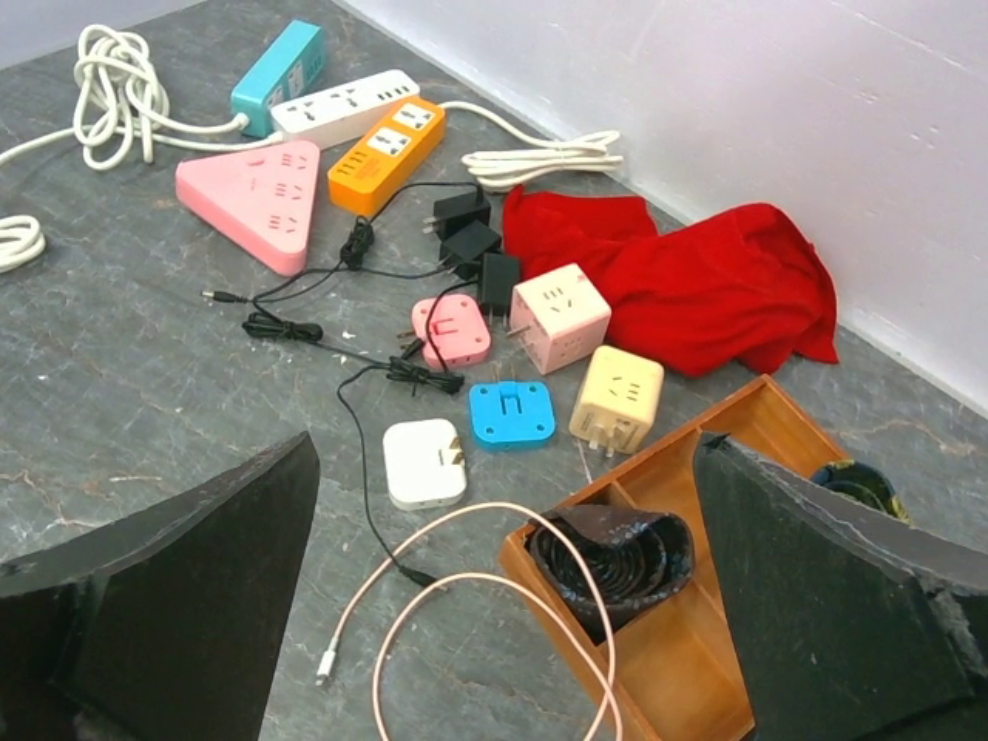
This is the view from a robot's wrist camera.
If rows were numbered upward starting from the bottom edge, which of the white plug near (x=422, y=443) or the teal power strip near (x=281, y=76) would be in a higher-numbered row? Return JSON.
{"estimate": "the teal power strip"}

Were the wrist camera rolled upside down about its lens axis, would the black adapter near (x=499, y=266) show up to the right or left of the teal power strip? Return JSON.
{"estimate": "left"}

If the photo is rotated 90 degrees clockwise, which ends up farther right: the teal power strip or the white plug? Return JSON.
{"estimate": "the teal power strip"}

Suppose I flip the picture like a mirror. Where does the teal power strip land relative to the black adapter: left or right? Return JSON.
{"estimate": "right"}

